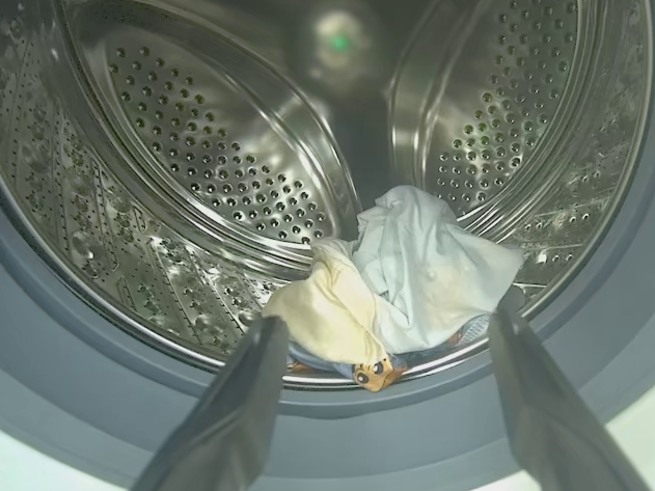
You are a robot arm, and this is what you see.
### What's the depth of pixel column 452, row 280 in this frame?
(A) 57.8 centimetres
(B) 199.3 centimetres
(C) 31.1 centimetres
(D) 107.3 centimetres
(C)

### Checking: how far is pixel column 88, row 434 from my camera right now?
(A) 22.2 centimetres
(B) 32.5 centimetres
(A)

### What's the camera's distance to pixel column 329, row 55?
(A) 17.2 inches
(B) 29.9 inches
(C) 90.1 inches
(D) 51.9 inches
(A)

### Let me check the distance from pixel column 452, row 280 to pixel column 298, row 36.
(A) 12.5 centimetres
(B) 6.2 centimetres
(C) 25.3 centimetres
(C)

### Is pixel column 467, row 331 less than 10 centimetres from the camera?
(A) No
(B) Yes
(A)

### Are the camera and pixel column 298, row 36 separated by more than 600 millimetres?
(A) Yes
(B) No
(B)

